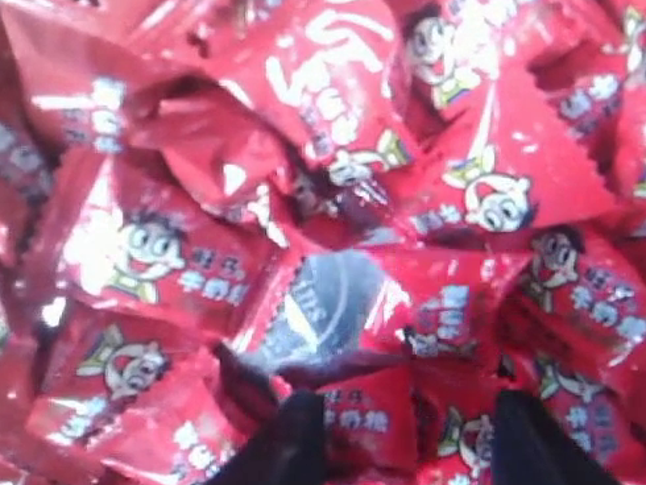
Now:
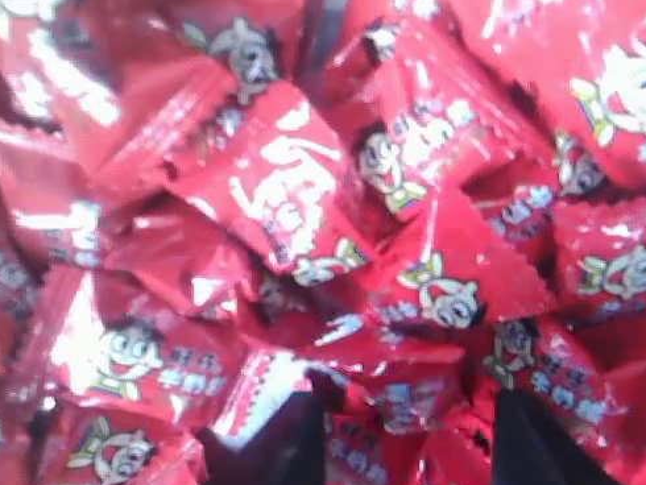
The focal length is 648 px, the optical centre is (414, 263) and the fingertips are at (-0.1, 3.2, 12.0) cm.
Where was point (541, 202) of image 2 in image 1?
[604, 92]
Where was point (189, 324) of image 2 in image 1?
[212, 225]
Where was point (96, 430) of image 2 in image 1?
[108, 338]
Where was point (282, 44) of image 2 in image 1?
out of view
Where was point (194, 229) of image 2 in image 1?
[225, 115]
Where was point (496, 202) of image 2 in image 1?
[555, 93]
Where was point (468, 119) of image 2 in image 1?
out of view
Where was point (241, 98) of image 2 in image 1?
out of view
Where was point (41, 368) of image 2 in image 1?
[54, 262]
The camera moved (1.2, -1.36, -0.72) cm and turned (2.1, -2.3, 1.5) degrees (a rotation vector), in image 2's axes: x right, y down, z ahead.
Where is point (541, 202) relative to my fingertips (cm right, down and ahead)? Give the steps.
In image 1: (604, 92)
Lens distortion: small
With the camera's turn undone = (604, 92) rotated by (-2.1, 2.3, -1.5) degrees = (626, 110)
Shift in y = 110 - 202 = -92 px
Pixels from centre = 110 - 263 = -153 px
Depth = (focal length * move down - pixels from centre * move ahead) / shift = (648 * (-1.36) - (-153) * (-0.72)) / (-92) = (-881.28 - 110.16) / (-92) = -991.44 / (-92) = 10.8 cm
Right of the camera = (x - centre x) * depth / focal length = (541 - 414) * 10.8 / 648 = 2.1 cm
Down from the camera = (y - centre y) * depth / focal length = (202 - 263) * 10.8 / 648 = -1.0 cm
Offset = (right, down, depth) - fingertips = (2.1, -1.0, 10.8) - (-0.1, 3.2, 12.0) = (2.2, -4.2, -1.2) cm
Would closing now pinch that exact spot? no
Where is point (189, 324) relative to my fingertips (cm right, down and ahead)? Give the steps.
In image 1: (212, 225)
Lens distortion: small
With the camera's turn undone = (212, 225) rotated by (-2.1, 2.3, -1.5) degrees = (240, 254)
Shift in y = 254 - 324 = -70 px
Pixels from centre = 254 - 263 = -9 px
Depth = (focal length * move down - pixels from centre * move ahead) / shift = (648 * (-1.36) - (-9) * (-0.72)) / (-70) = (-881.28 - 6.48) / (-70) = -887.76 / (-70) = 12.7 cm
Right of the camera = (x - centre x) * depth / focal length = (189 - 414) * 12.7 / 648 = -4.4 cm
Down from the camera = (y - centre y) * depth / focal length = (324 - 263) * 12.7 / 648 = 1.2 cm
Offset = (right, down, depth) - fingertips = (-4.4, 1.2, 12.7) - (-0.1, 3.2, 12.0) = (-4.3, -2.0, 0.7) cm
Would closing now pinch that exact spot? maybe
